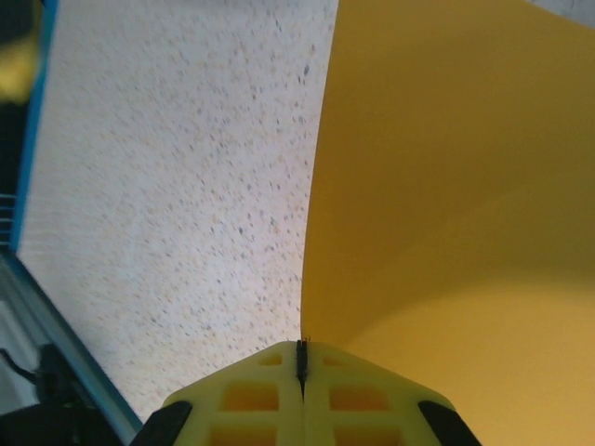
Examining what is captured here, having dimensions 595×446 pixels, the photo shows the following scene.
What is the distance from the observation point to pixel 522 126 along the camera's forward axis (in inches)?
5.65

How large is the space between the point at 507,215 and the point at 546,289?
0.032 meters

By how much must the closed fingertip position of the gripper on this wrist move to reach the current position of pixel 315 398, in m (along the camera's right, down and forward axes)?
(0.002, -0.004, -0.029)

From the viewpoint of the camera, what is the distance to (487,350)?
0.150 meters

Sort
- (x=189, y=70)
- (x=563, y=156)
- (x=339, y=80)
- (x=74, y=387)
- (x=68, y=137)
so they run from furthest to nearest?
(x=68, y=137), (x=74, y=387), (x=189, y=70), (x=339, y=80), (x=563, y=156)

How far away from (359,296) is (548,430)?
3.54 inches

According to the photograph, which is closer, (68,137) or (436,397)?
(436,397)

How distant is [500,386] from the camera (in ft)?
0.482

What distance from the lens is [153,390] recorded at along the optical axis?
293 mm

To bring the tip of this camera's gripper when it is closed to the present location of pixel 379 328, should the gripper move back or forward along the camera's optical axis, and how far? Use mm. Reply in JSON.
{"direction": "forward", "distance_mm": 83}

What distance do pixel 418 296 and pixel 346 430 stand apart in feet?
0.387

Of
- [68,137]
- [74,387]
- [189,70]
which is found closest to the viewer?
[189,70]

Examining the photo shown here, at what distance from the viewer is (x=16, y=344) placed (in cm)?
48.3

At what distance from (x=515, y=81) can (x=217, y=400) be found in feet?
0.517

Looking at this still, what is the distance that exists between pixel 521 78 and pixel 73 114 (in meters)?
0.419

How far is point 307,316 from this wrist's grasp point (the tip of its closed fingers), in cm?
10.8

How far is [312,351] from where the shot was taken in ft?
0.273

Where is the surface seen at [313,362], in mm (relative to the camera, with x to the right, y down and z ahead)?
(3, 29, 78)

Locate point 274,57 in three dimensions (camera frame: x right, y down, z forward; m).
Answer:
(-0.015, -0.104, 0.222)

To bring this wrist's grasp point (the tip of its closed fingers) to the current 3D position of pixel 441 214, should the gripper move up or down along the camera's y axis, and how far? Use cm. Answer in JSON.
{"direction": "up", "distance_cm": 4.0}

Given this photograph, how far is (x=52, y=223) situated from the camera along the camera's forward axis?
0.421m

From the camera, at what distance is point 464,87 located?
0.156 m

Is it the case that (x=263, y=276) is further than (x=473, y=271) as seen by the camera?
Yes

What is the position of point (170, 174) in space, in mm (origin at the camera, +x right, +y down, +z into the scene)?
(-100, -41, 283)

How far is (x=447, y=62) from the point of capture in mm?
160

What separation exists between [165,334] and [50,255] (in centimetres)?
23.8

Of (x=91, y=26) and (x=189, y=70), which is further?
(x=91, y=26)
